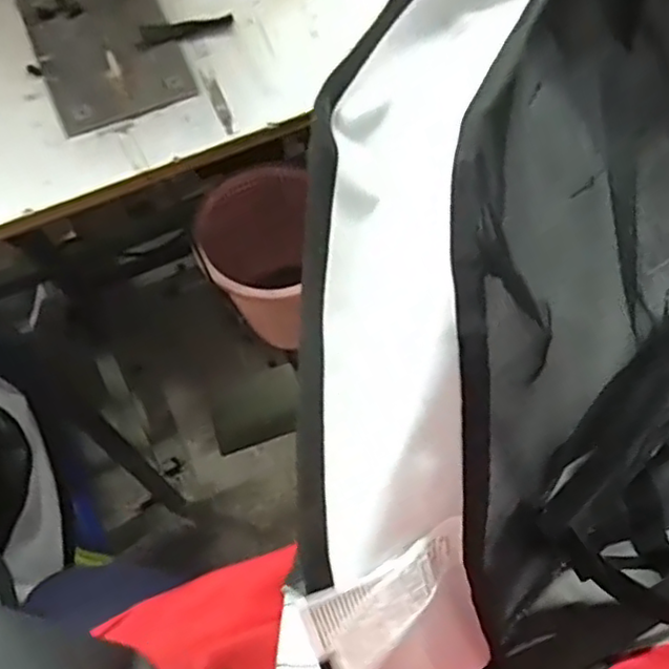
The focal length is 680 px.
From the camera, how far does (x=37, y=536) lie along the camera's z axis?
654 mm

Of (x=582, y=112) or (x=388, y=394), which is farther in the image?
(x=582, y=112)

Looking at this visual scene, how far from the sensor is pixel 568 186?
40.2cm

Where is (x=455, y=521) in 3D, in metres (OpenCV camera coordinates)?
(0.056, 0.087, 0.300)

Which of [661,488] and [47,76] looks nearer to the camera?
[661,488]

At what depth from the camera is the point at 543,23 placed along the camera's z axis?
0.387 m

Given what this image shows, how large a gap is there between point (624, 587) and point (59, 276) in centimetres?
93.2

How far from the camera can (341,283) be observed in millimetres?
289

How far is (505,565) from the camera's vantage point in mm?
342

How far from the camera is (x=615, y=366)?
38.0 cm

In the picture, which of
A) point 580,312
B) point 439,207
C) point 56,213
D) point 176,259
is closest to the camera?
point 439,207

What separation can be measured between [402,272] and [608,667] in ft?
0.792

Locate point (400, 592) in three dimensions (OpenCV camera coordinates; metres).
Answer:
(0.029, 0.112, 0.277)

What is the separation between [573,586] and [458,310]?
0.193m

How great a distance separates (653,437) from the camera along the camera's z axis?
394 mm

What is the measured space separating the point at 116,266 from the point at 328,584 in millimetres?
1065

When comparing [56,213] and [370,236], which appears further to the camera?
[56,213]

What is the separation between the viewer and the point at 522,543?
1.142 feet

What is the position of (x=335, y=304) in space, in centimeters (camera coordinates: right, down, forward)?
(0.2, -1.0, 29.0)

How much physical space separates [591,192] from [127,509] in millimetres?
921

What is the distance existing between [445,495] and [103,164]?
345 millimetres

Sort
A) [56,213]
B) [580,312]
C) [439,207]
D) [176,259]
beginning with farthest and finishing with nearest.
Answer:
[176,259] > [56,213] > [580,312] > [439,207]

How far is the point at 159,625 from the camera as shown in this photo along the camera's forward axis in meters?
0.511
